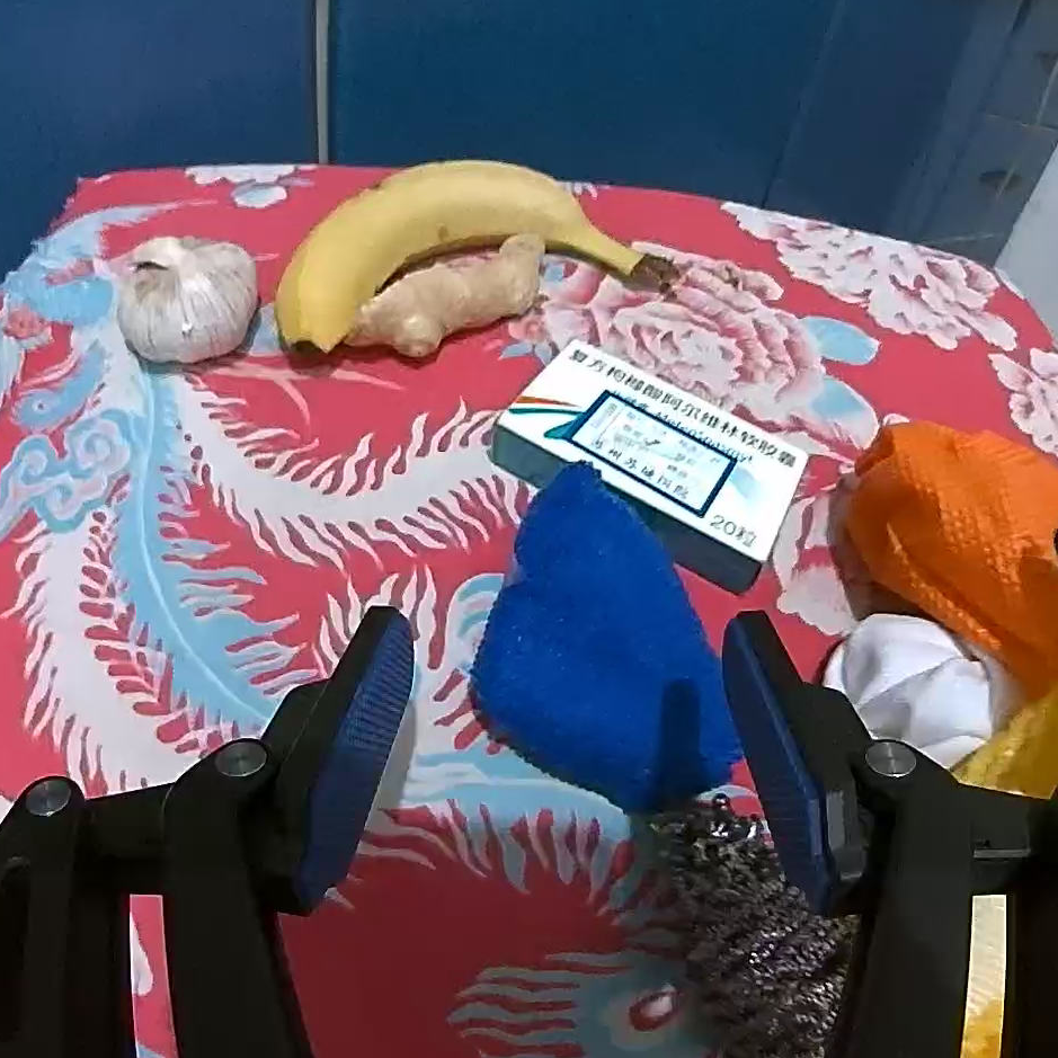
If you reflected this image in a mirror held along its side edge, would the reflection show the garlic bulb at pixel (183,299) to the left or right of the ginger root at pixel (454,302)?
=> right
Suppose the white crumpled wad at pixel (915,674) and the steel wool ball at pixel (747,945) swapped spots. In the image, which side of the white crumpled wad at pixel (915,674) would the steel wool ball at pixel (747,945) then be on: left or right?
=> right
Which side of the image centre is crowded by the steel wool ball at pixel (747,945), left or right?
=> right
